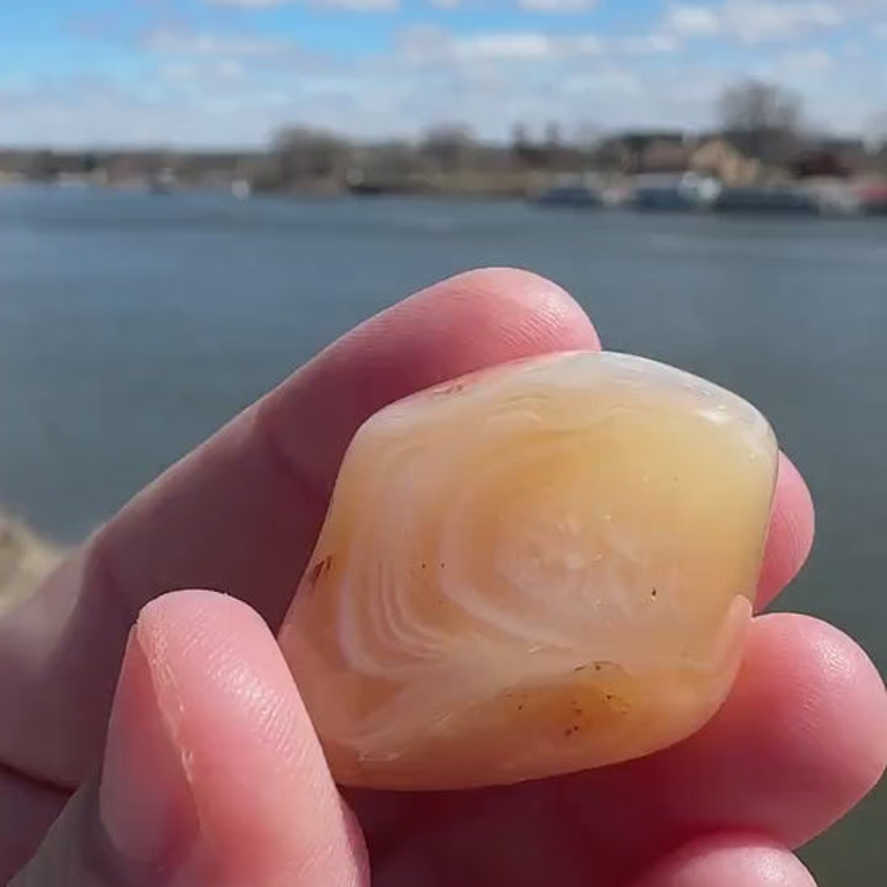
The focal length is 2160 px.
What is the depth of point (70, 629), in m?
0.24
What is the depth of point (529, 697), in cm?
18.2
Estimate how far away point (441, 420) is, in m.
0.19
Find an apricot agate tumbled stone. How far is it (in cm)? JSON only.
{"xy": [533, 571], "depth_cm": 18.3}
